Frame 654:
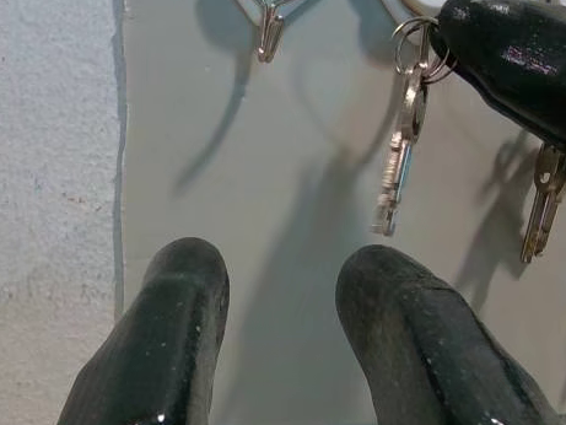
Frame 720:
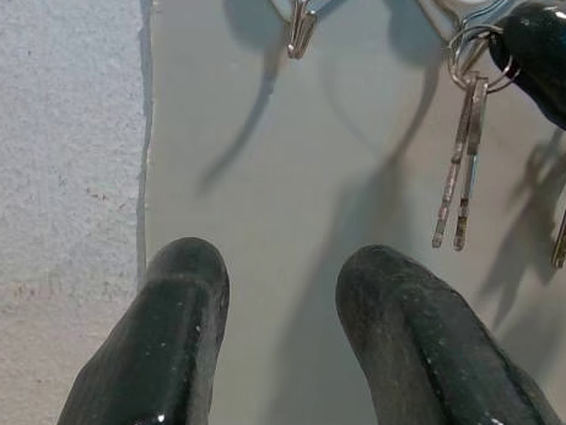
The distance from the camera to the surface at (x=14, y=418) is twenty centimetres.
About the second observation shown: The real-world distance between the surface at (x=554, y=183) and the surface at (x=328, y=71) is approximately eleven centimetres.
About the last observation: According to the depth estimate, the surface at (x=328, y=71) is nineteen centimetres from the camera.
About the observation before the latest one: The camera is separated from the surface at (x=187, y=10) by eighteen centimetres.
